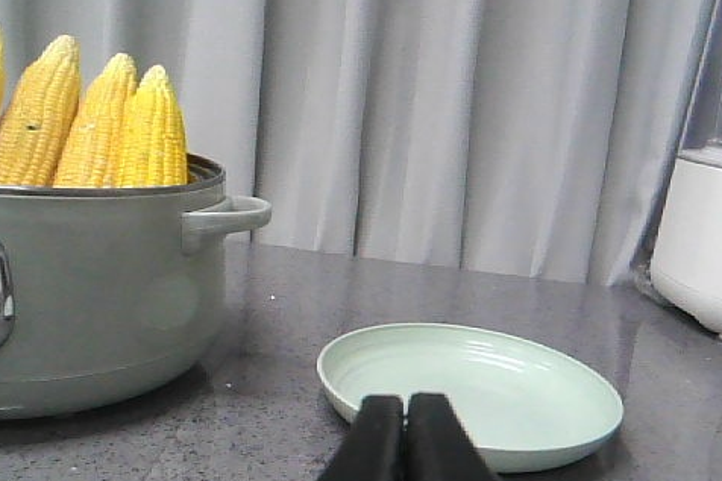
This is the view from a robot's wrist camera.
the pot distance from fingertips:
31.7 cm
the cream plate left or right of hand:
right
distance from camera to the cream plate:
50.1 cm
